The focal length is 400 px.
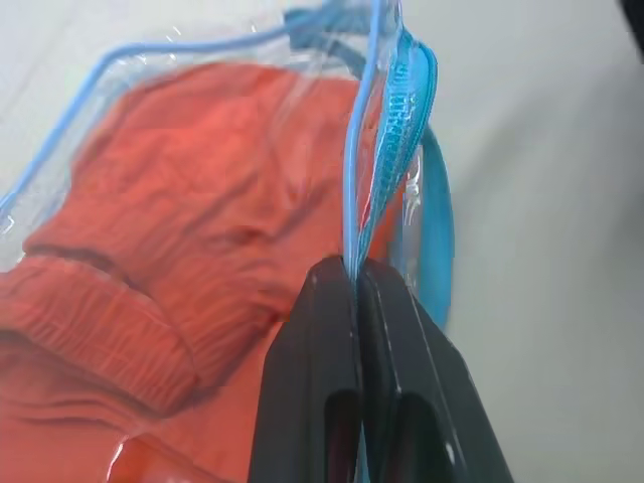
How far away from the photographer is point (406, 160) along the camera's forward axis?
0.336ft

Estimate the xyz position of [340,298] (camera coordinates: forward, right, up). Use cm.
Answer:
(7.1, 0.3, -1.0)

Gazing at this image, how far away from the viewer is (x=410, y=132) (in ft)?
0.342

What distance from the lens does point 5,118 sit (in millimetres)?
275

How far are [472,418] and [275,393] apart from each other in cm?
2.9

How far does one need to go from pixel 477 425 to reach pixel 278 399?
2.9cm

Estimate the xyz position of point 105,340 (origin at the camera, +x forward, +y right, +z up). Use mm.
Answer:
(140, -77, -35)

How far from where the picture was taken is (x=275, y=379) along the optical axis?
0.060 m

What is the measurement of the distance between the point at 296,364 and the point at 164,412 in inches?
3.96

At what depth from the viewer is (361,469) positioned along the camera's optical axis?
63mm

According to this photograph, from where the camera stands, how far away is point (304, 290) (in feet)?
0.248

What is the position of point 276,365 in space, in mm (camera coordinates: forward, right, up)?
(62, -7, -19)

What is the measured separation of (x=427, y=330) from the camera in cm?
6.6

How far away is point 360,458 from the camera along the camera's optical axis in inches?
2.51

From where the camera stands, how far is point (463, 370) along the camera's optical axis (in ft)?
0.203
